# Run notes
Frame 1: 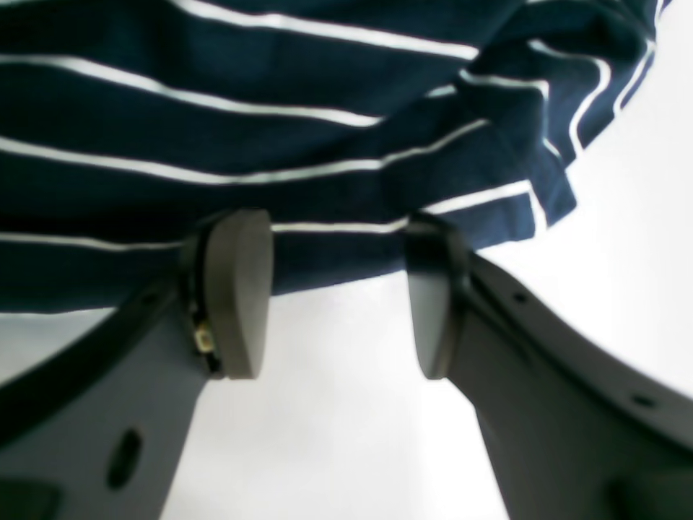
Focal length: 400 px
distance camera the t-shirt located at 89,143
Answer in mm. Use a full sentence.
Judging by eye, the t-shirt located at 89,143 is 113 millimeters from the camera.

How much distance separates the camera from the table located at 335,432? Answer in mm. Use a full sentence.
Measured from the camera, the table located at 335,432 is 147 millimeters away.

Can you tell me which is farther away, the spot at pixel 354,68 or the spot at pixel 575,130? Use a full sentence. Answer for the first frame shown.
When the spot at pixel 354,68 and the spot at pixel 575,130 are compared by camera distance, the farther is the spot at pixel 575,130.

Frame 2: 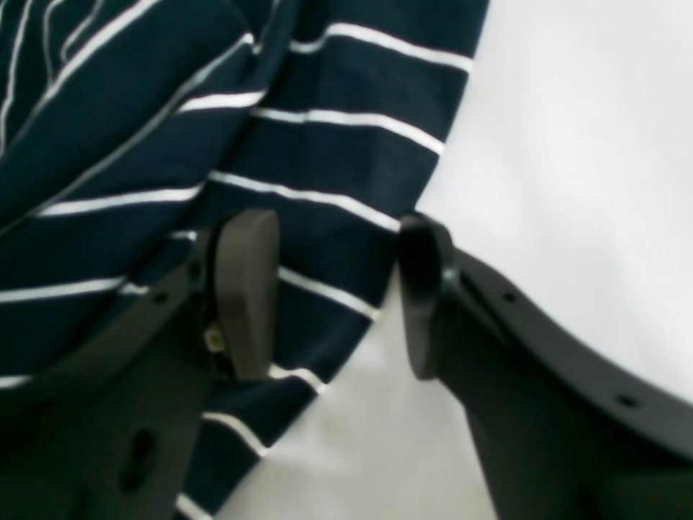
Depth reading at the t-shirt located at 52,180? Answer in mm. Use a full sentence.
The z-distance from the camera to the t-shirt located at 52,180 is 115 millimeters.

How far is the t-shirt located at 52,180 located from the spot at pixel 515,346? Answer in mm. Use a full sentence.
The spot at pixel 515,346 lies at a distance from the t-shirt located at 52,180 of about 131 millimeters.

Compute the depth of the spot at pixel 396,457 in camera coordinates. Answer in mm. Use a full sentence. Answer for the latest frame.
From the lens, the spot at pixel 396,457 is about 119 millimeters away.

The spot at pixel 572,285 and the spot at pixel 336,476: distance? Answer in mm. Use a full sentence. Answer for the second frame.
The spot at pixel 572,285 and the spot at pixel 336,476 are 90 millimeters apart.

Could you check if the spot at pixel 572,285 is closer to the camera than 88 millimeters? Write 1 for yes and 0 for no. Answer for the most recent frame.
0

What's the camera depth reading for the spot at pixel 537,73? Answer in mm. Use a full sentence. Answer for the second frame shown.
The range from the camera to the spot at pixel 537,73 is 121 millimeters.

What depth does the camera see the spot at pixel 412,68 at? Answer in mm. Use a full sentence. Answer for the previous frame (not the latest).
Relative to the camera, the spot at pixel 412,68 sits at a depth of 137 millimeters.

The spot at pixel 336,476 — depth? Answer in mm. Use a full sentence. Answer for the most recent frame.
The range from the camera to the spot at pixel 336,476 is 123 millimeters.

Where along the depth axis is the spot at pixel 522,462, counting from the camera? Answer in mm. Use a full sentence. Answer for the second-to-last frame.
The spot at pixel 522,462 is at a depth of 71 millimeters.

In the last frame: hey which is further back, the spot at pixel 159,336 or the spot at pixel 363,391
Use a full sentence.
When the spot at pixel 159,336 and the spot at pixel 363,391 are compared by camera distance, the farther is the spot at pixel 363,391.

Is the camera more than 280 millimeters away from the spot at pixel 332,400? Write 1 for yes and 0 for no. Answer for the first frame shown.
0

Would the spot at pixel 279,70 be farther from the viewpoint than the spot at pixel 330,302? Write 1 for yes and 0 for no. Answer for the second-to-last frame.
0

